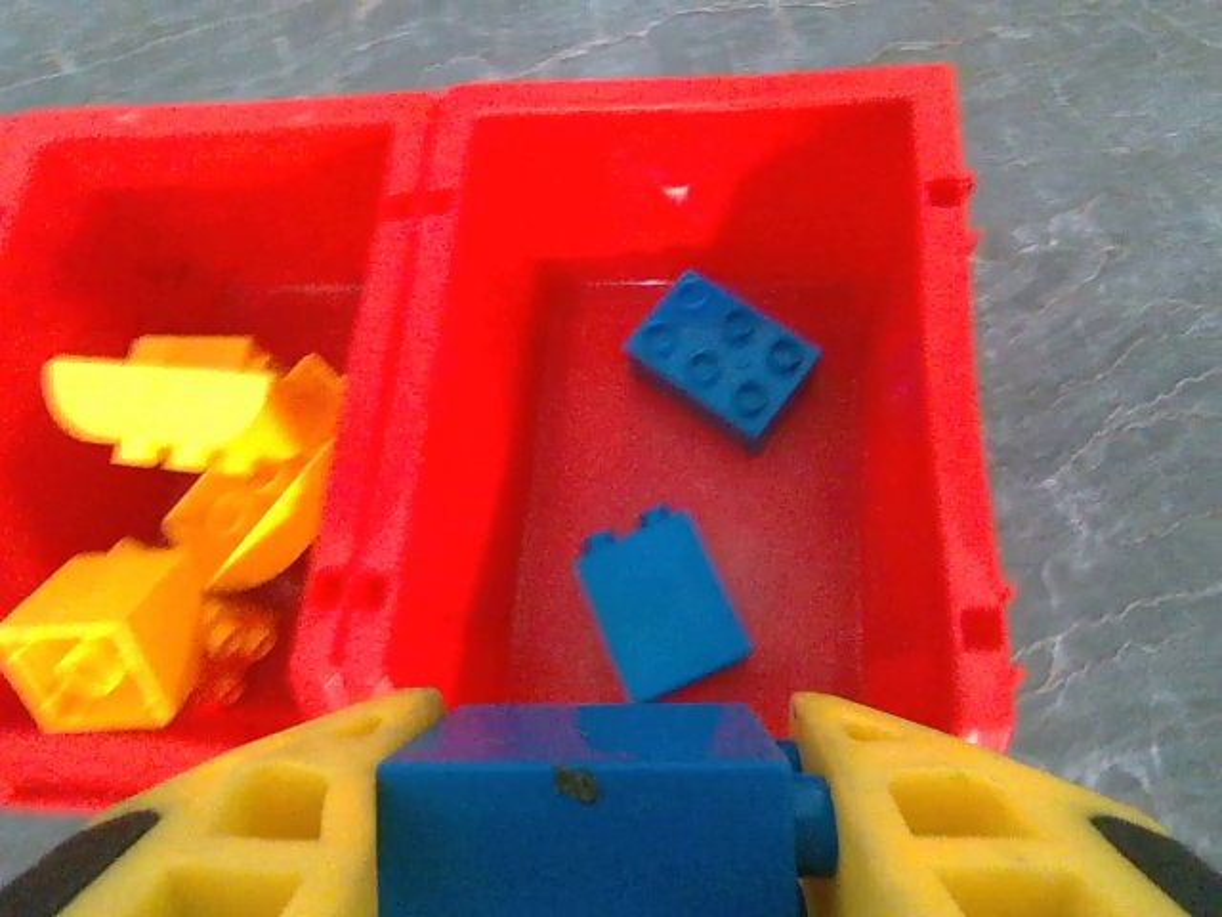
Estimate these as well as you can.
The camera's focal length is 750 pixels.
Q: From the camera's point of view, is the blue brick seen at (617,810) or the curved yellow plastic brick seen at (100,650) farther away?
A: The curved yellow plastic brick.
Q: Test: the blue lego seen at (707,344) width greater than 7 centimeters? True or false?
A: False.
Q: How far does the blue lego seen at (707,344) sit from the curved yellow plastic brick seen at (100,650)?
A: Approximately 17.0 centimeters.
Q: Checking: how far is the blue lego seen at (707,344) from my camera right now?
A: Approximately 21.2 centimeters.
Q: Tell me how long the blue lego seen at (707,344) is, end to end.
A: Approximately 4.6 centimeters.
